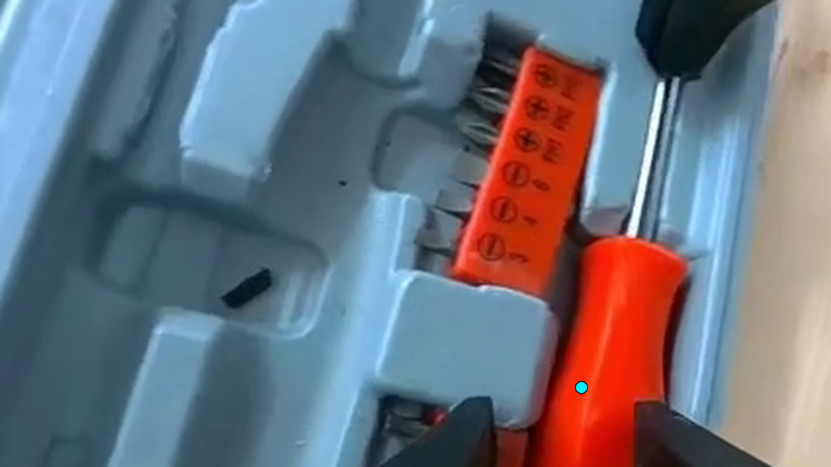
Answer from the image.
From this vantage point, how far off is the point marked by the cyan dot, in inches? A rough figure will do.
approximately 4 in
